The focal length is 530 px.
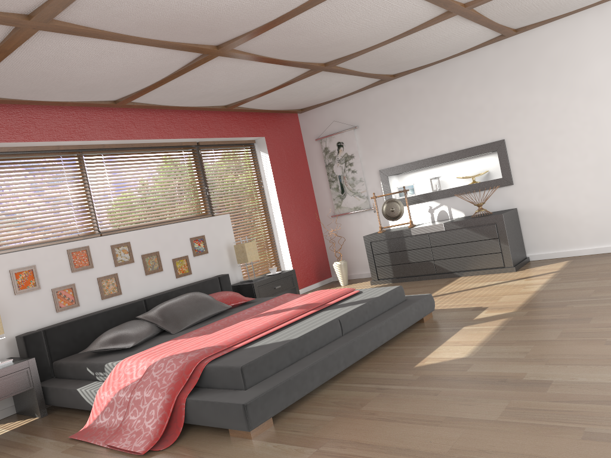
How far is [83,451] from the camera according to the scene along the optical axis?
2909 millimetres

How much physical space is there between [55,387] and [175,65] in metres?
2.54

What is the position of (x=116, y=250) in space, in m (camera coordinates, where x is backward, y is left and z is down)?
(-4.86, 1.73, 0.19)

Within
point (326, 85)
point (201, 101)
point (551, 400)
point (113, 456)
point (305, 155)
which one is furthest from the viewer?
point (305, 155)

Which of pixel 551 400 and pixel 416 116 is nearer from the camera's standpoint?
pixel 551 400

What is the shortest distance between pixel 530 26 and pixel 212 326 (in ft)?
13.7

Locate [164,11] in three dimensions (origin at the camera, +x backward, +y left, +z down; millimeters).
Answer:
(-3031, 808, -1249)

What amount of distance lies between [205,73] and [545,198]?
3.74 meters

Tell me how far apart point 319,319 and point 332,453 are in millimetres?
1329

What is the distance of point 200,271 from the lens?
5.58m

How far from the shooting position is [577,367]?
2629 millimetres

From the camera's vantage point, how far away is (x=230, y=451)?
8.21 feet

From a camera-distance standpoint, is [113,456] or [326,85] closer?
[113,456]

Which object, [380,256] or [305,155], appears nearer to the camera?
[380,256]

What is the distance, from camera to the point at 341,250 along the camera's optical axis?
7.36 metres

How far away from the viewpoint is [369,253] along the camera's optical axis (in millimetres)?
6426

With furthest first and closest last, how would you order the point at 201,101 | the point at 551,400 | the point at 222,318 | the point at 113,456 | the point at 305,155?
1. the point at 305,155
2. the point at 201,101
3. the point at 222,318
4. the point at 113,456
5. the point at 551,400

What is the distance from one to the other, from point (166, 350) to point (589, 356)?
249 cm

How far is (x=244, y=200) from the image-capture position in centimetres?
665

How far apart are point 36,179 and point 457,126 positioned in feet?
14.6

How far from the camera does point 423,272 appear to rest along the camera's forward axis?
19.8 ft

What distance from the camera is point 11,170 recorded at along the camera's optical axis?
15.0 feet

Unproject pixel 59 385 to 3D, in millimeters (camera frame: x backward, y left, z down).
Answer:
(-3773, 1755, 1117)
